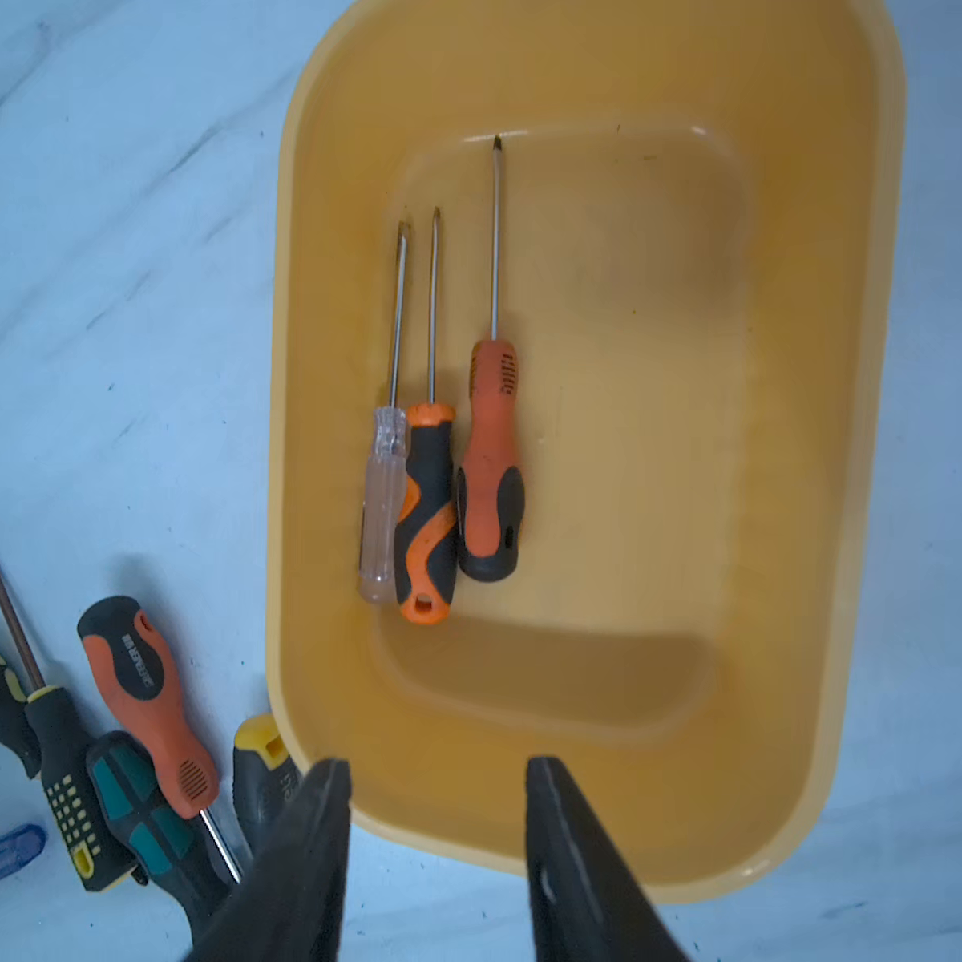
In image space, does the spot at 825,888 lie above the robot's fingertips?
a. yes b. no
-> b.
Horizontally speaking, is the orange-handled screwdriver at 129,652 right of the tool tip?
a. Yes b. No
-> b.
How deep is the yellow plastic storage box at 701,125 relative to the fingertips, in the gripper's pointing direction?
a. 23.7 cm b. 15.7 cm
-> b.
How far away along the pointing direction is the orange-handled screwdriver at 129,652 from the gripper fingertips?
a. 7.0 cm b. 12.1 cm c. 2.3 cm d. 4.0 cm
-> b.
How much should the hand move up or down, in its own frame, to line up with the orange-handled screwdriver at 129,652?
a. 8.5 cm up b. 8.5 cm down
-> b.
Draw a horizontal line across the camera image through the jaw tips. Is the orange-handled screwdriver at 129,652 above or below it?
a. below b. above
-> b.
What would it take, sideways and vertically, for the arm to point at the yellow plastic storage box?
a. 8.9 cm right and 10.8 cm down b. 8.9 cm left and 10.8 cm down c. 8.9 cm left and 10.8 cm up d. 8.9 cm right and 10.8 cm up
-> d.
